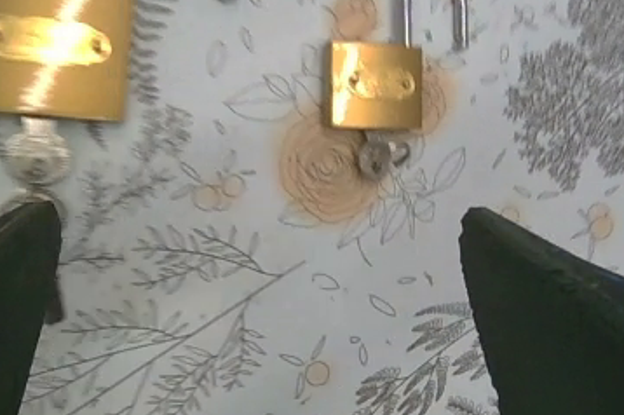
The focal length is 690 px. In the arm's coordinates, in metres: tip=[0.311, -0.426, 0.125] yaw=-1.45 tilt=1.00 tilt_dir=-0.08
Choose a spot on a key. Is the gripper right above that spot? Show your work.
Key: pixel (33, 161)
Spot straight below the gripper: (181, 216)
Offset right in the picture ≈ -0.049 m
Offset up in the picture ≈ 0.018 m
Picture right, in the arm's axes = (cos(yaw), sin(yaw)) = (cos(-1.45), sin(-1.45)) = (0.121, -0.993)
Picture up, in the arm's axes = (-sin(yaw), cos(yaw)) = (0.993, 0.121)
Move = offset right × picture right + offset up × picture up = -0.049 × (0.121, -0.993) + 0.018 × (0.993, 0.121) = (0.012, 0.051) m
New position = tip + move = (0.311, -0.426) + (0.012, 0.051) = (0.323, -0.375) m
Length of the move = √(0.012² + 0.051²) = 0.052 m
Lined up (within 0.02 m)? 0.052 ≥ 0.02, so no
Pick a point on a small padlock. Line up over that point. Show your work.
Small padlock: pixel (377, 82)
Spot straight below the gripper: (181, 216)
Offset right in the picture ≈ 0.068 m
Offset up in the picture ≈ 0.048 m
Picture right, in the arm's axes = (cos(yaw), sin(yaw)) = (cos(-1.45), sin(-1.45)) = (0.121, -0.993)
Picture up, in the arm's axes = (-sin(yaw), cos(yaw)) = (0.993, 0.121)
Move = offset right × picture right + offset up × picture up = 0.068 × (0.121, -0.993) + 0.048 × (0.993, 0.121) = (0.056, -0.062) m
New position = tip + move = (0.311, -0.426) + (0.056, -0.062) = (0.367, -0.488) m
Length of the move = √(0.056² + (-0.062)²) = 0.084 m
Lined up to begin with (within 0.02 m)? 0.084 ≥ 0.02, so no
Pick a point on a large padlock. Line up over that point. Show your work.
Large padlock: pixel (40, 42)
Spot straight below the gripper: (181, 216)
Offset right in the picture ≈ -0.049 m
Offset up in the picture ≈ 0.054 m
Picture right, in the arm's axes = (cos(yaw), sin(yaw)) = (cos(-1.45), sin(-1.45)) = (0.121, -0.993)
Picture up, in the arm's axes = (-sin(yaw), cos(yaw)) = (0.993, 0.121)
Move = offset right × picture right + offset up × picture up = -0.049 × (0.121, -0.993) + 0.054 × (0.993, 0.121) = (0.048, 0.055) m
New position = tip + move = (0.311, -0.426) + (0.048, 0.055) = (0.359, -0.371) m
Length of the move = √(0.048² + 0.055²) = 0.073 m
Lined up to begin with (within 0.02 m)? 0.073 ≥ 0.02, so no
